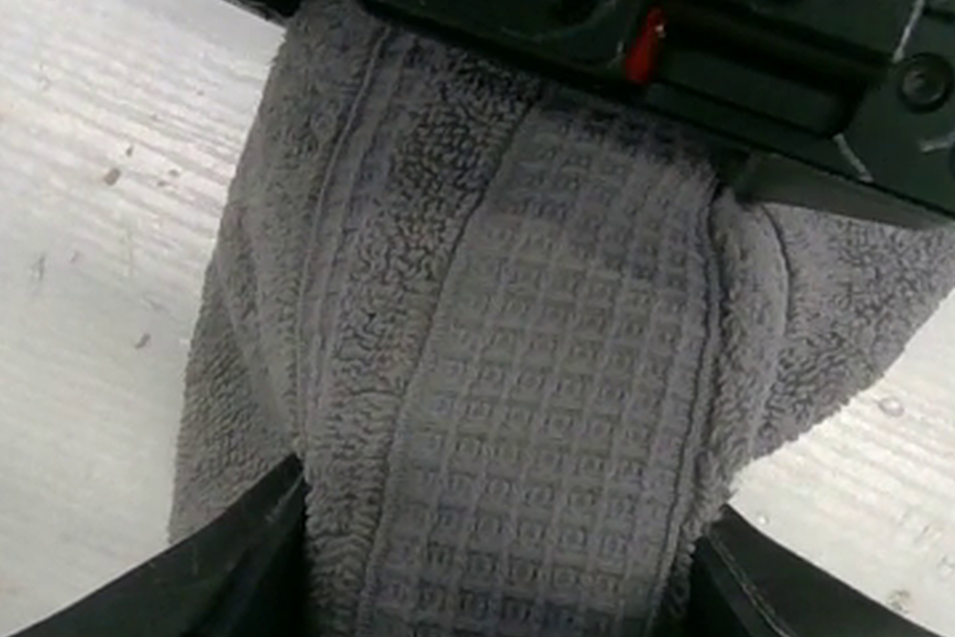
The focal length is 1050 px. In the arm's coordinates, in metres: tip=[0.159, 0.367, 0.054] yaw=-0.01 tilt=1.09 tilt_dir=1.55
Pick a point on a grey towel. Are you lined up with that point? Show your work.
Grey towel: at (492, 295)
Where the gripper would land if lowered vertically: (489, 476)
Gap right in the picture: about 0.000 m
Gap up in the picture: about 0.014 m
Picture right, in the arm's axes = (cos(yaw), sin(yaw)) = (cos(-0.01), sin(-0.01)) = (1.000, -0.010)
Picture up, in the arm's axes = (-sin(yaw), cos(yaw)) = (0.010, 1.000)
Move = gap right * picture right + gap up * picture up = 0.000 * (1.000, -0.010) + 0.014 * (0.010, 1.000) = (0.000, 0.014) m
Target = tip + move = (0.159, 0.367) + (0.000, 0.014) = (0.159, 0.381) m
Length of the move = sqrt(0.000^2 + 0.014^2) = 0.014 m
Lined up (within 0.02 m)? 0.014 < 0.02, so yes
